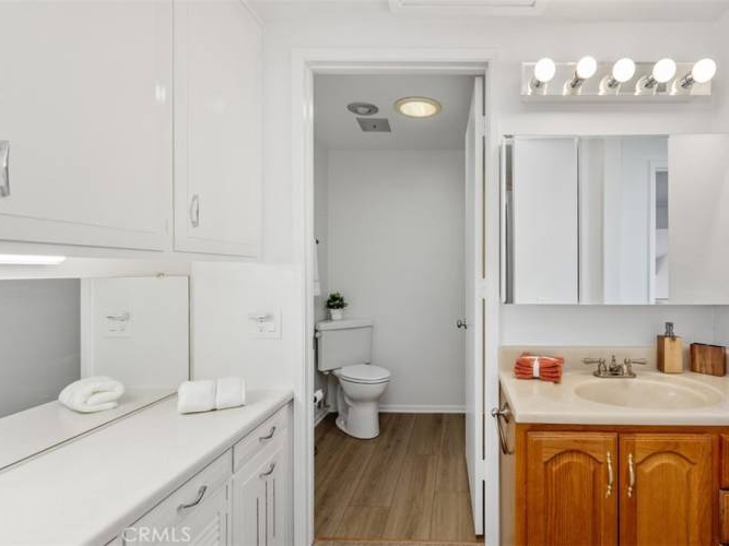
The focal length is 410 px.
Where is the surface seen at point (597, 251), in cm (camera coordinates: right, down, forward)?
(97, -9, 166)

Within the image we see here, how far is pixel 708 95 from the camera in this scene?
5.37ft

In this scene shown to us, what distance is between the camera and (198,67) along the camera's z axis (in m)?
1.38

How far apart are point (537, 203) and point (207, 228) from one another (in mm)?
1294

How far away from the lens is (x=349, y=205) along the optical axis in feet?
12.5

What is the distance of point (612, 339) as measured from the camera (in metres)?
1.74

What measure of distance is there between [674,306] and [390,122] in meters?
2.18

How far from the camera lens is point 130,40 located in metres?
1.10

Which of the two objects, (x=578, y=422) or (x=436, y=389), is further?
(x=436, y=389)

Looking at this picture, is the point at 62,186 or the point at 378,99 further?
the point at 378,99

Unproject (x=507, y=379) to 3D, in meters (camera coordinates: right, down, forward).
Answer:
(0.58, 0.43, 1.64)

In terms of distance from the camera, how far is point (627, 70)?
1586 mm

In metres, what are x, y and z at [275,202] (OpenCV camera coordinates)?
(-0.39, -0.31, 1.82)

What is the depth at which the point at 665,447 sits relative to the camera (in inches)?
49.0

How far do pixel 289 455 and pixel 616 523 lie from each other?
1.24m

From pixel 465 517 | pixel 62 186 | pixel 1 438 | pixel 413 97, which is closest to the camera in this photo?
pixel 62 186

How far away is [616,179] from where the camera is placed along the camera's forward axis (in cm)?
166

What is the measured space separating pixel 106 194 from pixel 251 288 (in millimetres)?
843

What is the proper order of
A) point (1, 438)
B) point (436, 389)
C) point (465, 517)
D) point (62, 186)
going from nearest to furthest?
point (62, 186) → point (1, 438) → point (465, 517) → point (436, 389)

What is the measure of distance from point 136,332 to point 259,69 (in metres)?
1.20

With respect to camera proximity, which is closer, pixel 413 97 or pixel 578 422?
pixel 578 422

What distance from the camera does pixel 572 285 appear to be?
1661 millimetres

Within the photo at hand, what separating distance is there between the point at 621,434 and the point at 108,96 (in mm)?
1744
